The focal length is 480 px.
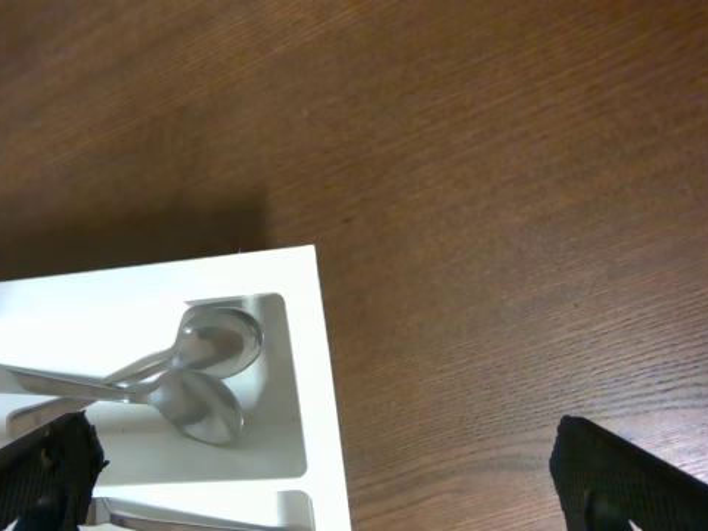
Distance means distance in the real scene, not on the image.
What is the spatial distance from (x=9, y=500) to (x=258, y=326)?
0.205m

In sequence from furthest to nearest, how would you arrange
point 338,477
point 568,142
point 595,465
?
point 568,142 → point 338,477 → point 595,465

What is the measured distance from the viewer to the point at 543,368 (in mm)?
275

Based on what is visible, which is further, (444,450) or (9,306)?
(444,450)

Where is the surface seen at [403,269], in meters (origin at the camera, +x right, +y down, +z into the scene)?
(0.028, 0.002, 0.277)

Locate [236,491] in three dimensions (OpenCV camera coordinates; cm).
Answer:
(-6.0, 11.6, 24.1)

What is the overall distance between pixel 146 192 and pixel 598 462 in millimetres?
274

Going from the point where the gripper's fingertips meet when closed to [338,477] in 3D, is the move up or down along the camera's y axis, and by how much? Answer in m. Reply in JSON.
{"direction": "down", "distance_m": 0.069}

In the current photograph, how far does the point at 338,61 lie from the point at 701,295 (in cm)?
23.6

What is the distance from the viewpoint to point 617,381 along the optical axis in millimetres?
273

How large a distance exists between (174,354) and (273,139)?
0.464 feet

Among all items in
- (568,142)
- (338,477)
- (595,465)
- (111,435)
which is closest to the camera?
(595,465)

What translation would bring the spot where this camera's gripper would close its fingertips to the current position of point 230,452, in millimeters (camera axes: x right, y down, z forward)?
(-62, 69, 167)

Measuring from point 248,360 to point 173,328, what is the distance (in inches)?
2.11

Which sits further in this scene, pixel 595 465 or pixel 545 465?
pixel 545 465

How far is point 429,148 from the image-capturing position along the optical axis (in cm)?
27.3

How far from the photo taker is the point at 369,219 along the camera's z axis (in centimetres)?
27.7

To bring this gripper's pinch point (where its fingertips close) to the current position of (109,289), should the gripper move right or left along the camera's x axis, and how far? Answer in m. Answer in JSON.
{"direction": "left", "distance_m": 0.117}

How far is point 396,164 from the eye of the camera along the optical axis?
275 mm

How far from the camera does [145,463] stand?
27.0cm

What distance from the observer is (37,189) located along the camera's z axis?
28.9cm

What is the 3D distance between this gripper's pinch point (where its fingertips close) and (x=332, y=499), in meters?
0.161

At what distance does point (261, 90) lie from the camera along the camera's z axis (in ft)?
0.910

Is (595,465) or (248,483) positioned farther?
(248,483)

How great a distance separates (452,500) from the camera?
28.2 centimetres

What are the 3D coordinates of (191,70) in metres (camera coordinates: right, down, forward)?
(-0.098, -0.117, 0.279)

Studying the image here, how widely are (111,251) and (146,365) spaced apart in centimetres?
7.4
